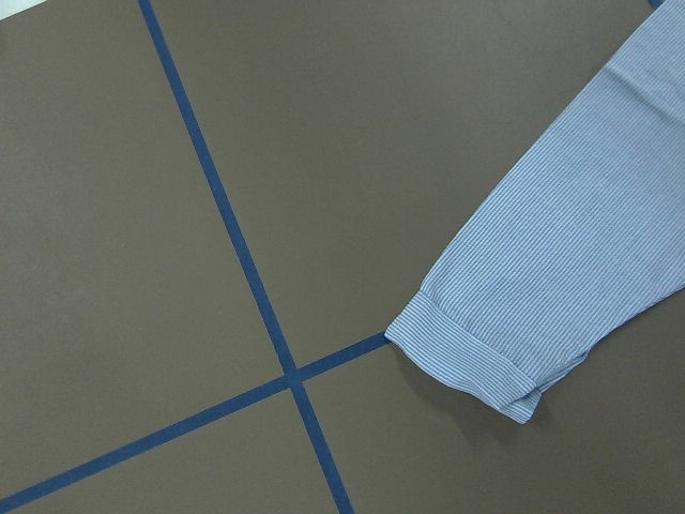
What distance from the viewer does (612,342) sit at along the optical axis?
0.368 metres

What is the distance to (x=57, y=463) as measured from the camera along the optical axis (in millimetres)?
371

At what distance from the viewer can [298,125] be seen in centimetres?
41.5

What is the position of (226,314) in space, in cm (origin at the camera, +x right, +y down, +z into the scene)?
(-9.1, 4.2, 38.7)

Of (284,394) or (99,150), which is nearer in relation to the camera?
(284,394)

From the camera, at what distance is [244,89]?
42.4 centimetres

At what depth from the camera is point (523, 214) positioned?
388 millimetres

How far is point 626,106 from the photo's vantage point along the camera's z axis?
0.402 m

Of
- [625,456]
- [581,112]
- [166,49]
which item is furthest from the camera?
[166,49]

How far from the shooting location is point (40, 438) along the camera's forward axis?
37.5 cm

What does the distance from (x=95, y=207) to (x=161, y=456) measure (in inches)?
8.09

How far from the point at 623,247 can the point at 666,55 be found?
0.562 ft

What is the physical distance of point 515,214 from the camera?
0.389 metres

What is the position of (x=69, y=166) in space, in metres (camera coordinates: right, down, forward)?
(-0.231, -0.079, 0.418)

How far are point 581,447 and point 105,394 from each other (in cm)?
35.4

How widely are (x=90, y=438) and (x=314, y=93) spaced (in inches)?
12.74

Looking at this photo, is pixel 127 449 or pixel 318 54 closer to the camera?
pixel 127 449

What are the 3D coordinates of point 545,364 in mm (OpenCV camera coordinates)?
(143, 74, 351)

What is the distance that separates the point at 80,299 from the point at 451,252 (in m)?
0.295

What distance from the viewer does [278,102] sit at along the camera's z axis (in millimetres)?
420

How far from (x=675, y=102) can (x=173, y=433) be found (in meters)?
0.472

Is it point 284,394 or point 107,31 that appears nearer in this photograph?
point 284,394

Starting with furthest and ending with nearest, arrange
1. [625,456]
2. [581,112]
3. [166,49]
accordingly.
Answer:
[166,49] > [581,112] > [625,456]
